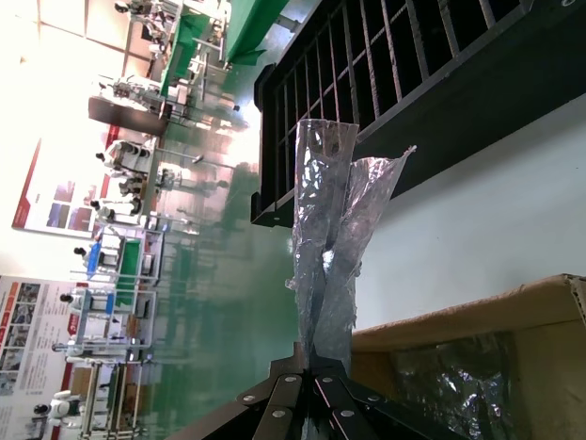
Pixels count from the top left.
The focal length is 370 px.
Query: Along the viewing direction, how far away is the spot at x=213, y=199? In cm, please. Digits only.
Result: 456.4
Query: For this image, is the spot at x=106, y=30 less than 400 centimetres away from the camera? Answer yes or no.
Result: No.
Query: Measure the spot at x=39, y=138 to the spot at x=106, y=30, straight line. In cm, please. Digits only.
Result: 237.7
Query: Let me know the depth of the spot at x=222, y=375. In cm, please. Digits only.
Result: 329.0
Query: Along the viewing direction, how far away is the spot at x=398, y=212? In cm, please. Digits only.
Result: 57.4
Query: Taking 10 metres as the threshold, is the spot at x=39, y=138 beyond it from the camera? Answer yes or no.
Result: No.
